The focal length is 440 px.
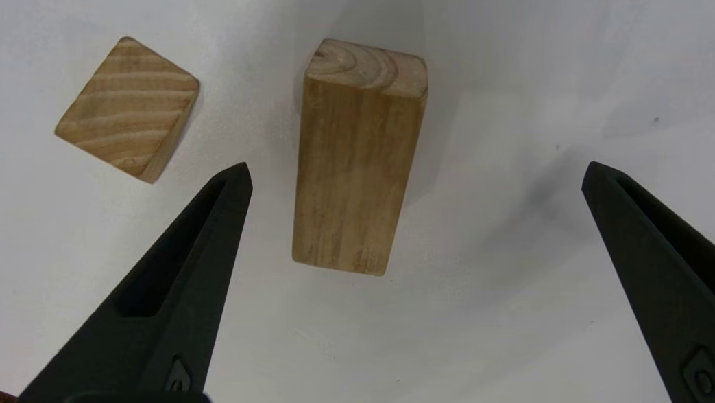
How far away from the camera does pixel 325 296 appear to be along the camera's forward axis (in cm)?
19.2

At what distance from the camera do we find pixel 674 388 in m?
0.082

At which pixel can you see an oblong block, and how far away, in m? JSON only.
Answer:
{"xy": [357, 162], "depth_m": 0.113}

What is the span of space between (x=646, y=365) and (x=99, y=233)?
0.246 metres

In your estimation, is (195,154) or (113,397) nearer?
(113,397)

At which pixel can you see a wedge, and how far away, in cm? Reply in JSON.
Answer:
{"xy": [127, 108], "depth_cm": 13.3}

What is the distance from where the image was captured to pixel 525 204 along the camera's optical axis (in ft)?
0.495

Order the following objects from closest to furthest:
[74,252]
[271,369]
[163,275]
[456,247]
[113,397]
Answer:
[113,397] → [163,275] → [456,247] → [74,252] → [271,369]

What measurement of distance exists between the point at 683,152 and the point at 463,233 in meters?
0.076

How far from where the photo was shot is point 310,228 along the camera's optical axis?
129 mm

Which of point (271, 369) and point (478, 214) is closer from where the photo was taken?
point (478, 214)

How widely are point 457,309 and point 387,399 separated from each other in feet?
0.263

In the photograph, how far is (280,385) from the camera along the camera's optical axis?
0.781 feet

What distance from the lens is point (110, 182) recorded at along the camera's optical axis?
16.9 centimetres

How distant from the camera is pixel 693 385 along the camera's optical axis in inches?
3.01

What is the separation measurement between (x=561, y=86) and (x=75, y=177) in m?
0.172

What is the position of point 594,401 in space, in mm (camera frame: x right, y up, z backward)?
(120, -102, -215)

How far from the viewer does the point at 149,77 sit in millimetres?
135

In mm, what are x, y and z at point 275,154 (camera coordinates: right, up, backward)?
(-28, 16, -152)
